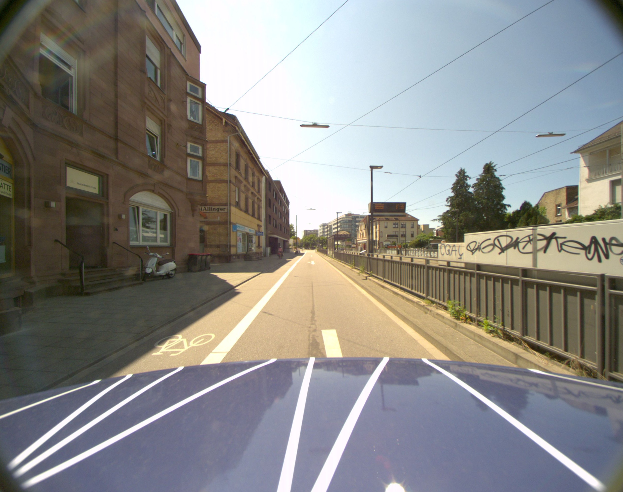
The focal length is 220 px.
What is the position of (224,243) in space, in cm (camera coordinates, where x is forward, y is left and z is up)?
(1989, 806, 41)

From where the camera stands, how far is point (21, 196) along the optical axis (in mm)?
5419

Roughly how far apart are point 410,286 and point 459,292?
1.94 m

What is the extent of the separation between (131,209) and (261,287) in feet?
21.1

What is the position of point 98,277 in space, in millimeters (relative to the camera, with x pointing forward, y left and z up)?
(7276, 7119, -962)

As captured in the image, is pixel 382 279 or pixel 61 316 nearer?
pixel 61 316

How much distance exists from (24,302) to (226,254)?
590 inches

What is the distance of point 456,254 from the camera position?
12.5 feet

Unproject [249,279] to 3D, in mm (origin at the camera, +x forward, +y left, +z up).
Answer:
(11154, 3232, -1576)

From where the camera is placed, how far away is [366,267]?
969cm

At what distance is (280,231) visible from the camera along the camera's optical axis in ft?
168

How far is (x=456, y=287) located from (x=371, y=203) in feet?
20.2

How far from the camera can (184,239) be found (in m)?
12.5

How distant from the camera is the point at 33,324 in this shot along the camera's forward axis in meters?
4.41

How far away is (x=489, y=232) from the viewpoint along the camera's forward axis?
38868 millimetres

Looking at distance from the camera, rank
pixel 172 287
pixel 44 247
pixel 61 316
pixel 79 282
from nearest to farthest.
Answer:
1. pixel 61 316
2. pixel 44 247
3. pixel 79 282
4. pixel 172 287

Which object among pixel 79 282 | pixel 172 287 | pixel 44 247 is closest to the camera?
pixel 44 247

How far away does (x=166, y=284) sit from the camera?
909 cm

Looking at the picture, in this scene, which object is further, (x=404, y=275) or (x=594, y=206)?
(x=594, y=206)

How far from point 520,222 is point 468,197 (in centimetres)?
859

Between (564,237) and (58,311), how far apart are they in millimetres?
34652

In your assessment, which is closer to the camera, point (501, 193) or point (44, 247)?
point (44, 247)

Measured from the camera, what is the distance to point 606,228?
1797 centimetres
